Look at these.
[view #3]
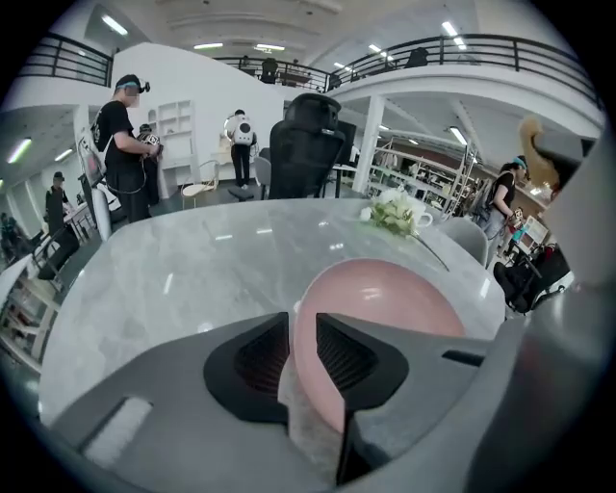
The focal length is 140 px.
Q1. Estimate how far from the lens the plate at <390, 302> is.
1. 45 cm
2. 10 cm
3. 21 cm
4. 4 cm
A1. 3. 21 cm

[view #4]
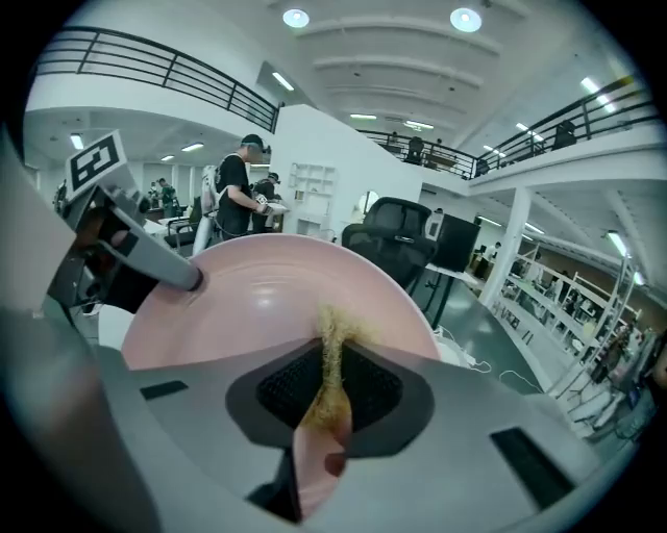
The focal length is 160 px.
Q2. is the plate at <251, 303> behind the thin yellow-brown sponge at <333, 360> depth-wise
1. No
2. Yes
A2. 2. Yes

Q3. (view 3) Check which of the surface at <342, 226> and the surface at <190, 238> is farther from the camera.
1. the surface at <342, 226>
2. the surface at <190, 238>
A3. 1. the surface at <342, 226>

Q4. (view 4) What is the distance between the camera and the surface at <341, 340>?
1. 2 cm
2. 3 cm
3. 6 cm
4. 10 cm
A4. 4. 10 cm

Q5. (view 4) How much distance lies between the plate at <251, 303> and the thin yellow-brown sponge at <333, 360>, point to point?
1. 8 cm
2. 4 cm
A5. 1. 8 cm

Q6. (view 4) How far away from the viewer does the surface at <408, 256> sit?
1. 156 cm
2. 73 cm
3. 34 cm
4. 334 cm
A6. 2. 73 cm

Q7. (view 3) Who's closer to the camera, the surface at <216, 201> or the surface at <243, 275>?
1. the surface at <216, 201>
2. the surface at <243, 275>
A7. 2. the surface at <243, 275>

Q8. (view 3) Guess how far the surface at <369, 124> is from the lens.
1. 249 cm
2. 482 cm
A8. 1. 249 cm

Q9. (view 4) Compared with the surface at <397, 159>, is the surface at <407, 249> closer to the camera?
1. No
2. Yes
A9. 2. Yes

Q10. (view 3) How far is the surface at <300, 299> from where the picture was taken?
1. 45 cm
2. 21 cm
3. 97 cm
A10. 2. 21 cm

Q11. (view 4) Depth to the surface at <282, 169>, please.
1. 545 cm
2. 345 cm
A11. 2. 345 cm

